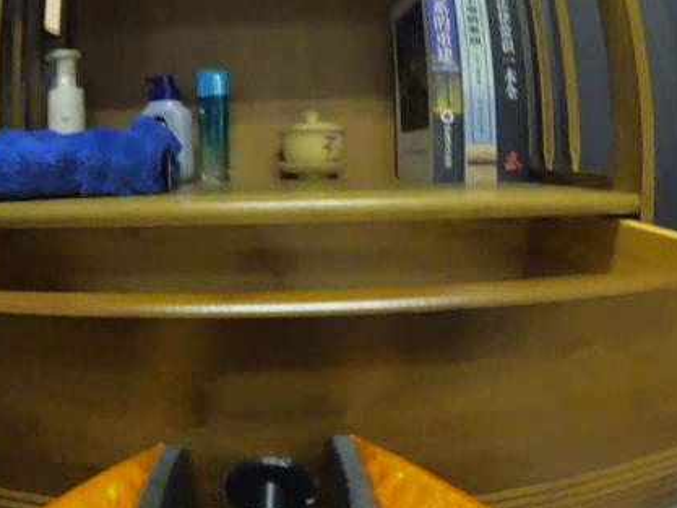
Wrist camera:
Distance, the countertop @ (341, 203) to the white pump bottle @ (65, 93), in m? Approximately 0.448 metres.
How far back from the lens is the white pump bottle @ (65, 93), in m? Approximately 0.556 metres.
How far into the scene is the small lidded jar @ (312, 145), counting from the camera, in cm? Approximately 61.3 centimetres.
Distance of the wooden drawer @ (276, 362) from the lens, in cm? Approximately 14.4 centimetres.
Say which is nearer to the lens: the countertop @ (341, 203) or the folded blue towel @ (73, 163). The countertop.
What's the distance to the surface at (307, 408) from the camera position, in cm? Approximately 14.9 centimetres.
